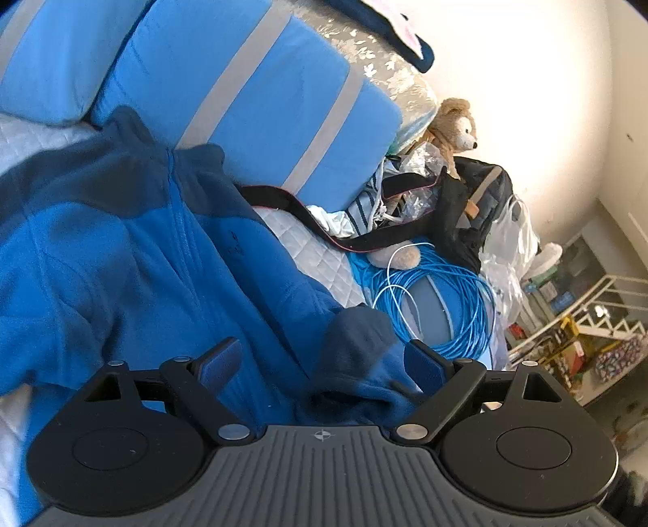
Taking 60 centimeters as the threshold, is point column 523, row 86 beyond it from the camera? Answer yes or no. Yes.
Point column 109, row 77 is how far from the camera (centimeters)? 29.8 centimeters.
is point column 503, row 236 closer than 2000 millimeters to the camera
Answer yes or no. Yes.
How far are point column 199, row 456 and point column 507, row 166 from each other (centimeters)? 188.0 centimeters.
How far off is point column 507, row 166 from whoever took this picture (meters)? 1.425 meters.
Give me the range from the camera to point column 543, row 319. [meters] 2.956 meters.
